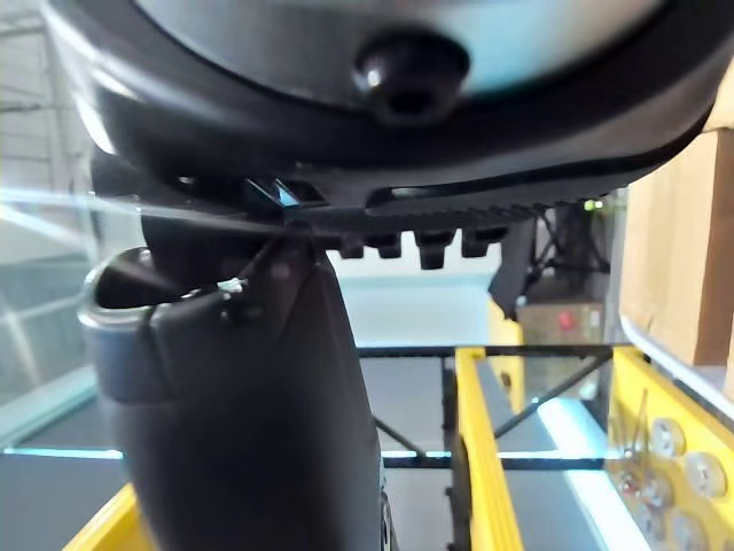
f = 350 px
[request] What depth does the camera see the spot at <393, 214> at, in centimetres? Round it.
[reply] 8 cm
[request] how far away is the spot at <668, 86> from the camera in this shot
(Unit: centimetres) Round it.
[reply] 5 cm
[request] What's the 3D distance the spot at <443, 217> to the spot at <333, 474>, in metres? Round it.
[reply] 0.06 m
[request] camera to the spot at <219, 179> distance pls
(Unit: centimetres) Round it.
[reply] 6 cm
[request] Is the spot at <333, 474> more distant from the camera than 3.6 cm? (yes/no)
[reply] yes
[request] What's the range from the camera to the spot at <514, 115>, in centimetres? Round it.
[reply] 5 cm
